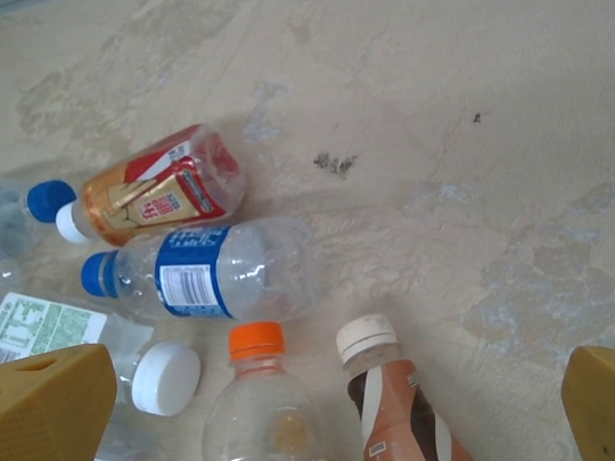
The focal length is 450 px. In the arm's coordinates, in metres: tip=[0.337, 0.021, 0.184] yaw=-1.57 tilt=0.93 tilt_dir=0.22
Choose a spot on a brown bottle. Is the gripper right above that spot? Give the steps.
Brown bottle: pixel (409, 445)
Spot straight below the gripper: (418, 392)
Error right in the picture ≈ -0.004 m
Error up in the picture ≈ -0.022 m
Picture right, in the arm's axes = (cos(yaw), sin(yaw)) = (cos(-1.57), sin(-1.57)) = (0.001, -1.000)
Picture up, in the arm's axes = (-sin(yaw), cos(yaw)) = (1.000, 0.001)
Move = error right × picture right + error up × picture up = -0.004 × (0.001, -1.000) + (-0.022) × (1.000, 0.001) = (-0.022, 0.004) m
Goal = tip + move = (0.337, 0.021) + (-0.022, 0.004) = (0.315, 0.025) m
Length of the move = √((-0.022)² + 0.004²) = 0.022 m
Lined up (within 0.02 m)? 0.022 ≥ 0.02, so no
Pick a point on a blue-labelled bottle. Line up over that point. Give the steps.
Blue-labelled bottle: pixel (249, 270)
Spot straight below the gripper: (418, 392)
Error right in the picture ≈ -0.081 m
Error up in the picture ≈ 0.059 m
Picture right, in the arm's axes = (cos(yaw), sin(yaw)) = (cos(-1.57), sin(-1.57)) = (0.001, -1.000)
Picture up, in the arm's axes = (-sin(yaw), cos(yaw)) = (1.000, 0.001)
Move = error right × picture right + error up × picture up = -0.081 × (0.001, -1.000) + 0.059 × (1.000, 0.001) = (0.059, 0.081) m
Goal = tip + move = (0.337, 0.021) + (0.059, 0.081) = (0.396, 0.102) m
Length of the move = √(0.059² + 0.081²) = 0.100 m
Lined up before the move (within 0.02 m)? 0.100 ≥ 0.02, so no
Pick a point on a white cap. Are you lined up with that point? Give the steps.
White cap: pixel (166, 377)
Spot straight below the gripper: (418, 392)
Error right in the picture ≈ -0.140 m
Error up in the picture ≈ 0.008 m
Picture right, in the arm's axes = (cos(yaw), sin(yaw)) = (cos(-1.57), sin(-1.57)) = (0.001, -1.000)
Picture up, in the arm's axes = (-sin(yaw), cos(yaw)) = (1.000, 0.001)
Move = error right × picture right + error up × picture up = -0.140 × (0.001, -1.000) + 0.008 × (1.000, 0.001) = (0.008, 0.140) m
Goal = tip + move = (0.337, 0.021) + (0.008, 0.140) = (0.345, 0.161) m
Length of the move = √(0.008² + 0.140²) = 0.140 m
Lined up (within 0.02 m)? 0.140 ≥ 0.02, so no
